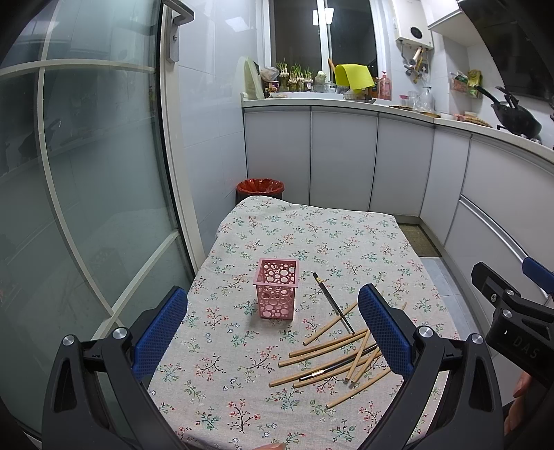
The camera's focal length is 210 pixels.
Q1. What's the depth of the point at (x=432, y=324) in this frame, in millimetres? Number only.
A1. 324

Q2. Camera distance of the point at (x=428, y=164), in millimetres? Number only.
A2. 1045

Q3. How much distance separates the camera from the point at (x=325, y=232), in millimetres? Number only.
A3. 668

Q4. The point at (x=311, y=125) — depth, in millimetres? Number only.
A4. 1098

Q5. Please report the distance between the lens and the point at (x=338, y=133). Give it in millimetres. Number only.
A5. 1092

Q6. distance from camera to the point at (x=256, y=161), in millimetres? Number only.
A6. 1266

